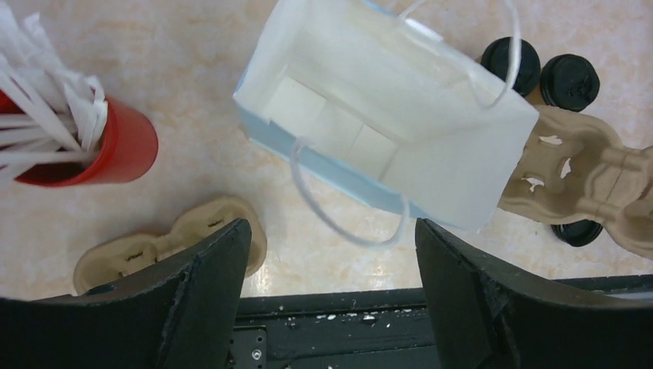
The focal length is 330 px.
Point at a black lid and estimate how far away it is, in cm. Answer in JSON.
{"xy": [570, 84], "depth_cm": 48.0}
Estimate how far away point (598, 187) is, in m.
0.29
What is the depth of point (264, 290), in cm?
49.0
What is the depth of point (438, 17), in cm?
54.1
